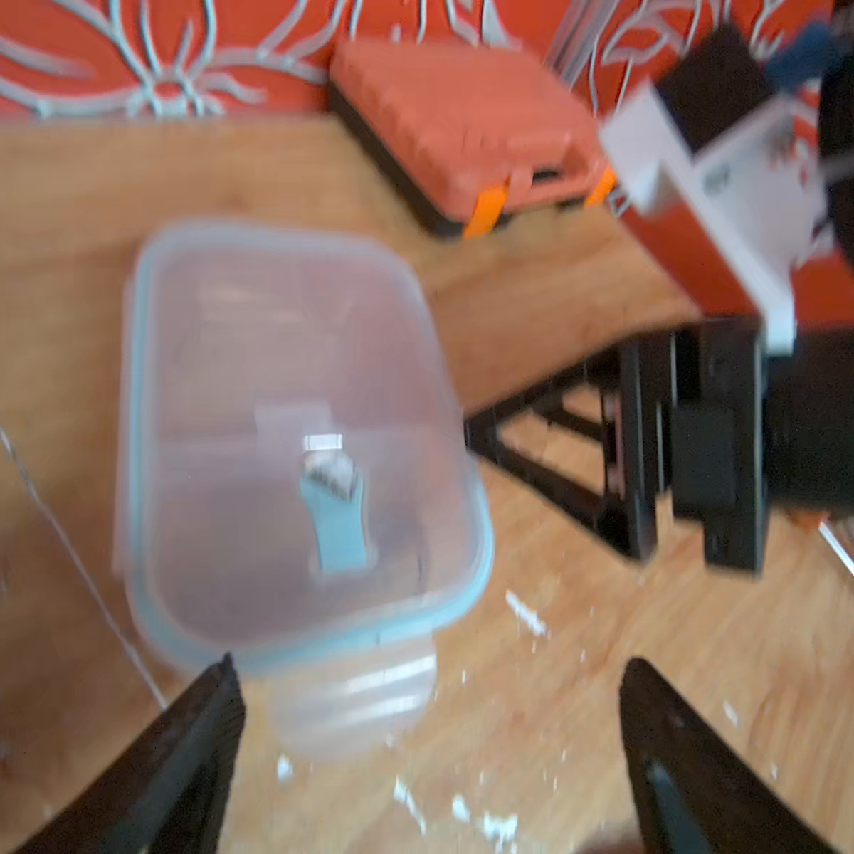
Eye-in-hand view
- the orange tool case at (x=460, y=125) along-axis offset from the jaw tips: 40 cm
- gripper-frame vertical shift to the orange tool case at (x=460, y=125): up: 11 cm
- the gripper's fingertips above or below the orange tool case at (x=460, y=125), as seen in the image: below
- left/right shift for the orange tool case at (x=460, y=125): right: 3 cm
